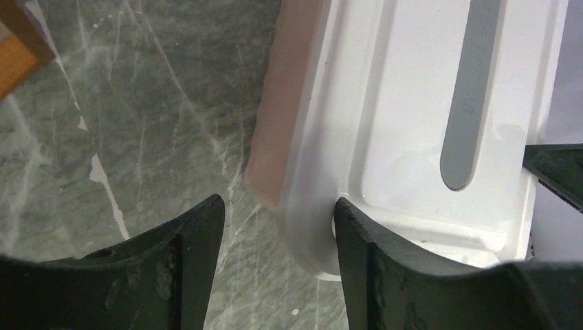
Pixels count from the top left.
whats the distance gripper tips -> the white lid near (x=373, y=117)
(a) 68 millimetres
(b) 7 millimetres
(c) 15 millimetres
(d) 32 millimetres
=> (a)
